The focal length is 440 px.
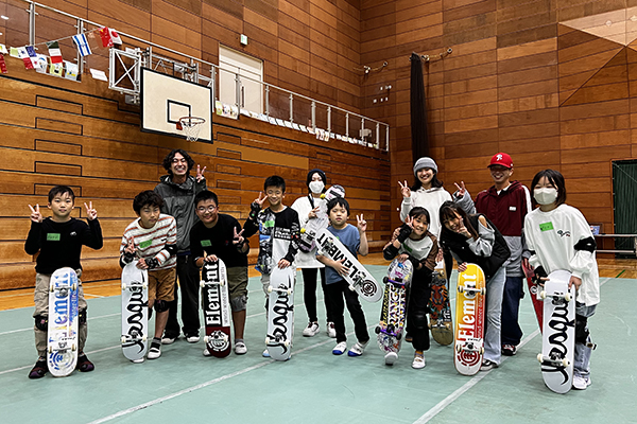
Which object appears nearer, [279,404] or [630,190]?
[279,404]

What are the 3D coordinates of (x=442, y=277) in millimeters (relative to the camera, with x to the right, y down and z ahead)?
(1007, 532, 3621)

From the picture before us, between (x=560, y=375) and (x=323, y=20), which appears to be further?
(x=323, y=20)

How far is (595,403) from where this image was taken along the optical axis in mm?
2447

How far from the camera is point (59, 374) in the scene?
297 centimetres

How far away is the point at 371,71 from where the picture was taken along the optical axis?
1606 cm

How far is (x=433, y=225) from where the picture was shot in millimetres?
3762

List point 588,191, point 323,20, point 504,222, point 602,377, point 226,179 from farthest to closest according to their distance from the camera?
point 323,20 → point 588,191 → point 226,179 → point 504,222 → point 602,377

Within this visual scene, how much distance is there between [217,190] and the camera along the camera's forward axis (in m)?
9.84

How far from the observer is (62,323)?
3.01 meters

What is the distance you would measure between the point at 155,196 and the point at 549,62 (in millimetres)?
12632

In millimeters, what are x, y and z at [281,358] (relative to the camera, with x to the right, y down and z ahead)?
(-272, 1093, 3305)

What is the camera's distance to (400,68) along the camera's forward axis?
15.3 m

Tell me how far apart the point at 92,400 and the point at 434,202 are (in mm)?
2830

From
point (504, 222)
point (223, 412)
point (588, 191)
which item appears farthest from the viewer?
point (588, 191)

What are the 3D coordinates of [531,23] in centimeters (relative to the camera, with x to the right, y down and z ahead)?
(615, -544, 1284)

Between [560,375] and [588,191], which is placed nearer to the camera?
[560,375]

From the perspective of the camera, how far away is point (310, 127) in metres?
12.6

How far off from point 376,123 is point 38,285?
44.1 feet

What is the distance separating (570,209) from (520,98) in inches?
457

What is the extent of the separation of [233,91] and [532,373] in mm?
8995

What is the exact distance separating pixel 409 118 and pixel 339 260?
1260 centimetres

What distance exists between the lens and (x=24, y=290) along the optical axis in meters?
6.70
